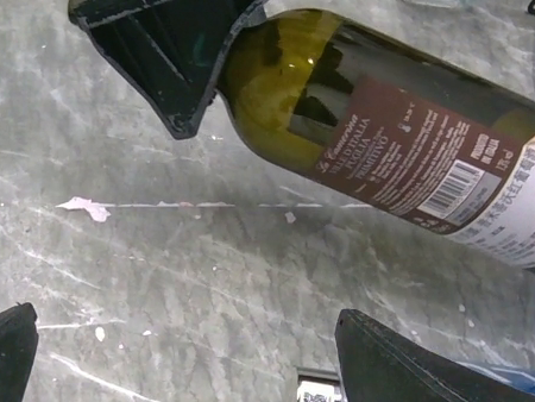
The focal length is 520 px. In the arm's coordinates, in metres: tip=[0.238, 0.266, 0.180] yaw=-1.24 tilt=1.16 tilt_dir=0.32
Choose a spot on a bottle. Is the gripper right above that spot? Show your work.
Bottle: pixel (356, 111)
Where the gripper would land: (191, 369)
Gap right in the image ≈ 0.071 m
Gap up in the image ≈ 0.098 m
Image right, in the arm's axes = (cos(yaw), sin(yaw)) = (cos(-1.24), sin(-1.24)) = (0.325, -0.946)
Image up, in the arm's axes = (-sin(yaw), cos(yaw)) = (0.946, 0.325)
Move = gap right × image right + gap up × image up = 0.071 × (0.325, -0.946) + 0.098 × (0.946, 0.325) = (0.116, -0.035) m
Goal = tip + move = (0.238, 0.266) + (0.116, -0.035) = (0.354, 0.231) m
Distance to move = √(0.116² + (-0.035)²) = 0.121 m
Lined up (within 0.02 m)? 0.121 ≥ 0.02, so no
